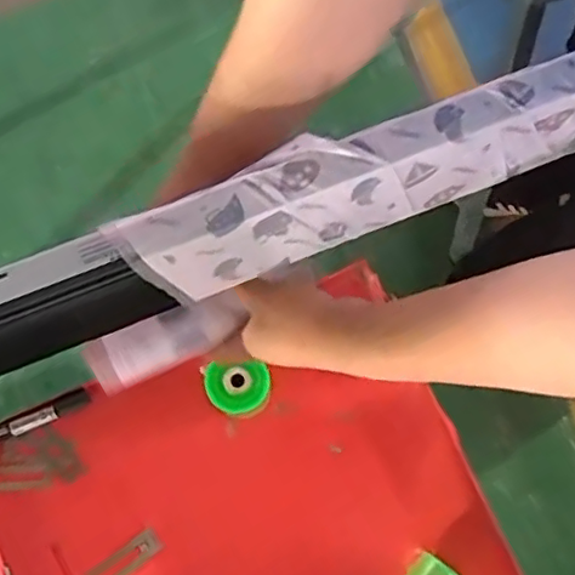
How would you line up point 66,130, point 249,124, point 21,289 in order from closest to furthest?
point 21,289 < point 249,124 < point 66,130

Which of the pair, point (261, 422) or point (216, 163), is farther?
point (261, 422)

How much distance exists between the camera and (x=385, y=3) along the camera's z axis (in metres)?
0.421

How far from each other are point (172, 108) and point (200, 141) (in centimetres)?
125.0

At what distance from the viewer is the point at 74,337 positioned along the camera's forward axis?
1.520 feet

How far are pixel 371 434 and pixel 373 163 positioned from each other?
36.6 centimetres

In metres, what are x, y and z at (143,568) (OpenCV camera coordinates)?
(-0.144, 0.281, 0.668)

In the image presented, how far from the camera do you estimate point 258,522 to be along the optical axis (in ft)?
2.268

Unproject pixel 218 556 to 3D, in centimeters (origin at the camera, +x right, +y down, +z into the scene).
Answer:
(-7.0, 27.4, 67.9)

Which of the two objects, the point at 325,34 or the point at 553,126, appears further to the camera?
the point at 553,126

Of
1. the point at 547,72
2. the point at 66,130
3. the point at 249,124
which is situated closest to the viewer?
the point at 547,72

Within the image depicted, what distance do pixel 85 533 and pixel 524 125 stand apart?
0.556 meters

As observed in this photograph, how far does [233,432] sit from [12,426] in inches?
8.97

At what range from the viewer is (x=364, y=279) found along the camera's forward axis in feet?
2.412

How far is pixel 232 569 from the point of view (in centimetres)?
67.6

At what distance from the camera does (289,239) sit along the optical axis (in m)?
0.454

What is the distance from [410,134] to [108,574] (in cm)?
51.7

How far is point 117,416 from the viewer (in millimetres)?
696

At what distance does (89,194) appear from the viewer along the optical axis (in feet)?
5.353

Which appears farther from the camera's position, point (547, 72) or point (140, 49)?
point (140, 49)

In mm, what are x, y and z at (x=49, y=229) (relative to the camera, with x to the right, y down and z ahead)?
(-562, -136, 1590)

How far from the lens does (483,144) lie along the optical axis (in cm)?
45.0

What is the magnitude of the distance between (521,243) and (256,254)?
871mm
